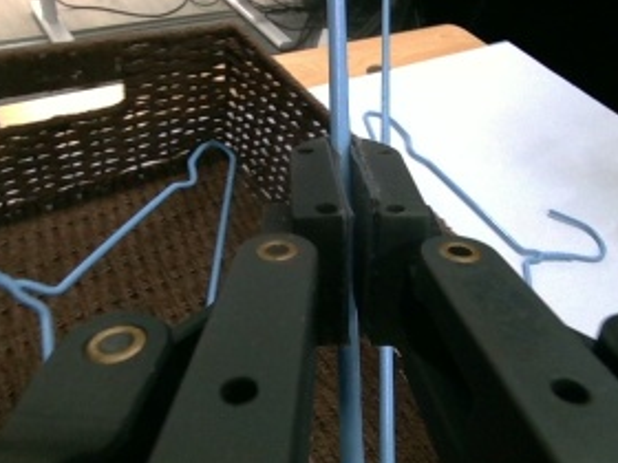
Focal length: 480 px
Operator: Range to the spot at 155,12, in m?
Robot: 1.920m
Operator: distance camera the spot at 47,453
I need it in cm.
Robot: 4.9cm
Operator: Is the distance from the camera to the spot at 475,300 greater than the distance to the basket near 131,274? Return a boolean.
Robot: False
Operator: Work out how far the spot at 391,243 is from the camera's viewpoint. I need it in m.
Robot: 0.088m
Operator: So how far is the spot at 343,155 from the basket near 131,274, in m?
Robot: 0.243m
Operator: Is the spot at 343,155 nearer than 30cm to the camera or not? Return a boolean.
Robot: True
